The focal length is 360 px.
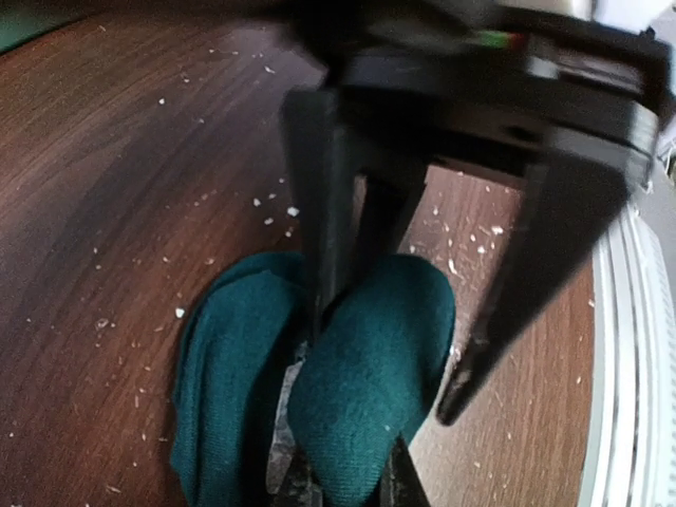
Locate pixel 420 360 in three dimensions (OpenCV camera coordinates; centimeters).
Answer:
(1.9, 2.5, 8.9)

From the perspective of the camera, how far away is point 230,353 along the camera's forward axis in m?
0.102

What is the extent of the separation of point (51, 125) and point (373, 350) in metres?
0.174

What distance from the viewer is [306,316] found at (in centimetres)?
11.6

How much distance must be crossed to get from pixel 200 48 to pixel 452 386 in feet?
0.707

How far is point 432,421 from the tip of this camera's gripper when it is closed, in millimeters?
42

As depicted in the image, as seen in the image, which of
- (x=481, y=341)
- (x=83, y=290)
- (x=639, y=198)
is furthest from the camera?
(x=639, y=198)

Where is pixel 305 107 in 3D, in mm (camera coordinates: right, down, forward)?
(-10, -39, 82)

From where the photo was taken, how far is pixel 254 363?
104 millimetres

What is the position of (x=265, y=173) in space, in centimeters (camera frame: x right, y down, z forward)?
(-3.5, -3.9, 14.7)

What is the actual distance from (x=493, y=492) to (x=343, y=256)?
0.113 metres

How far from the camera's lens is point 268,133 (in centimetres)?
15.8

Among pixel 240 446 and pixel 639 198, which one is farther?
pixel 639 198

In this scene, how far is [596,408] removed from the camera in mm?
152

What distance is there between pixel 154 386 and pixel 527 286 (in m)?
0.107

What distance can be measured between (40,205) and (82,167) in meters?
0.025

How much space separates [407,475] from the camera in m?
0.065

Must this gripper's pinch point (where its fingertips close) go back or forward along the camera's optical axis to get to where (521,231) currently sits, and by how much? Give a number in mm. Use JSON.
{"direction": "back", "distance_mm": 34}

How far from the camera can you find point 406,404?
3.19 inches

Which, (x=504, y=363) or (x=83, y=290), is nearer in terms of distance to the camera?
(x=83, y=290)

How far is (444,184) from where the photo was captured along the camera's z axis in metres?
0.183

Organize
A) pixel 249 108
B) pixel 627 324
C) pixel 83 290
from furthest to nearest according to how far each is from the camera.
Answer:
1. pixel 627 324
2. pixel 249 108
3. pixel 83 290

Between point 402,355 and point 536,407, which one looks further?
point 536,407

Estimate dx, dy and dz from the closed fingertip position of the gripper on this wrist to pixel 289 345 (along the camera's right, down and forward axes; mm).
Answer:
(-19, -26, 17)

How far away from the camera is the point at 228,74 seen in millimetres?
169

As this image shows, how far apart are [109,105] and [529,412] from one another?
0.246m

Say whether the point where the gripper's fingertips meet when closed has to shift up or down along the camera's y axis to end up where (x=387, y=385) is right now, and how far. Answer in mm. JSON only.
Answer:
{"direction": "up", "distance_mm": 24}
